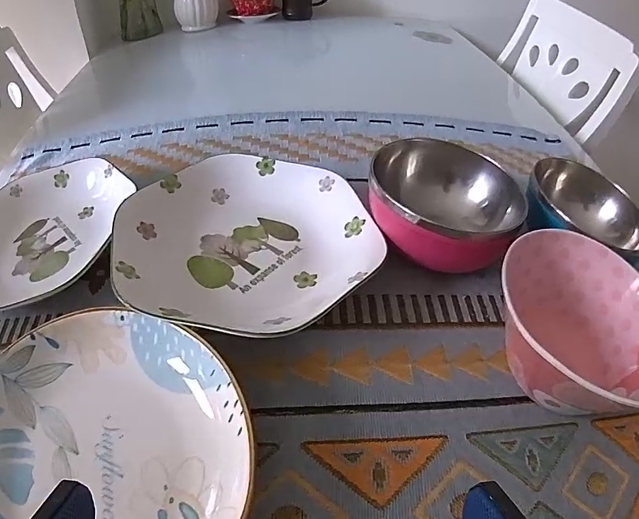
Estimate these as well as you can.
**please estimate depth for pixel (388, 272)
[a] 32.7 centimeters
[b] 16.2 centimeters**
[a]

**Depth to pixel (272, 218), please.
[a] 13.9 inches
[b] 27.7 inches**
[a]

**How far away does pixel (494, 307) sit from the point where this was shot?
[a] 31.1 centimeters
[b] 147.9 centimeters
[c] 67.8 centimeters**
[a]

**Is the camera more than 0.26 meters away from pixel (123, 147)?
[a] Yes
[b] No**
[a]

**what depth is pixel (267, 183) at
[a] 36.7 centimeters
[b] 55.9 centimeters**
[a]

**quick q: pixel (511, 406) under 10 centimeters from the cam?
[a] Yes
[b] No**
[b]

